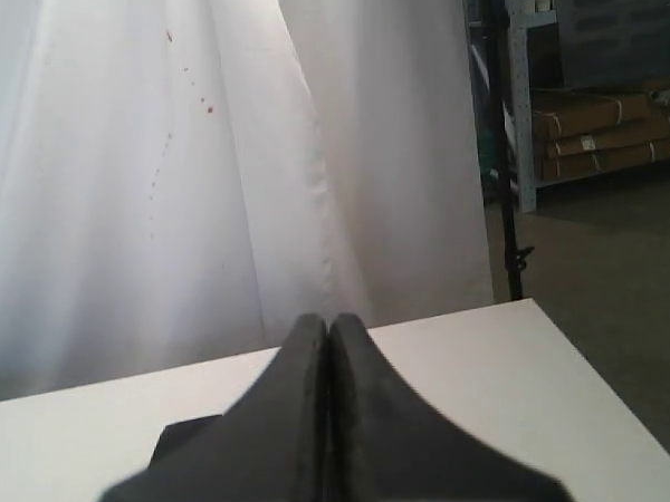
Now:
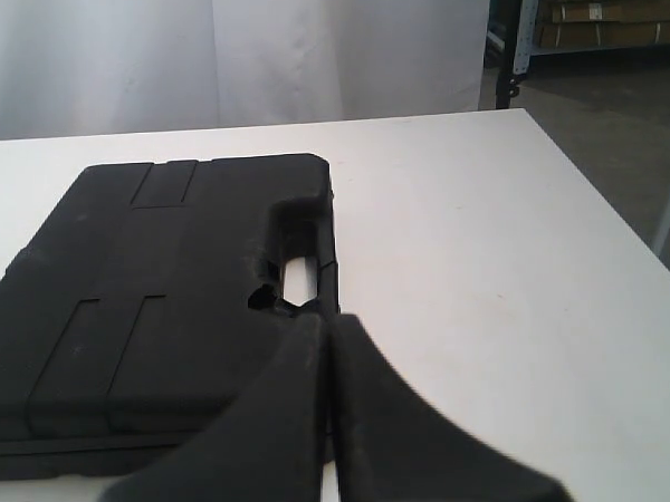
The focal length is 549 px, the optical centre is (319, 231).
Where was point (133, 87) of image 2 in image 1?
[186, 314]
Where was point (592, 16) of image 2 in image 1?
[585, 147]
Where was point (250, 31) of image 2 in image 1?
[283, 257]
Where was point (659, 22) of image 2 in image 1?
[651, 142]
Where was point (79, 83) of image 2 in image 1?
[140, 317]
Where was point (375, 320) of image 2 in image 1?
out of view
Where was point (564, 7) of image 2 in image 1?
[557, 143]
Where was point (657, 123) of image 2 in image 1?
out of view
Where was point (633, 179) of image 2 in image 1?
[664, 300]
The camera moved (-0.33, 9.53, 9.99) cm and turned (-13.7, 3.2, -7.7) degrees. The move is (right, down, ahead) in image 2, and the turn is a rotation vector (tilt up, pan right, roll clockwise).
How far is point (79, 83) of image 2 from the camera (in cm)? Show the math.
Match in image 1: (140, 317)
Lens distortion: small
Corrected for the turn = (140, 317) rotated by (13.7, -3.2, 7.7) degrees = (105, 158)
Parallax in y = 158 - 83 = 75 px
Pixels from centre = 158 - 231 = -73 px
Depth = (focal length × move down - pixels from centre × move ahead) / parallax = (549 × 9.53 - (-73) × 9.99) / 75 = (5231.97 - (-729.27)) / 75 = 5961.24 / 75 = 79.5 cm
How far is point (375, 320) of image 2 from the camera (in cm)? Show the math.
Match in image 1: out of view, so can't triangulate
Depth ≈ 38.2 cm
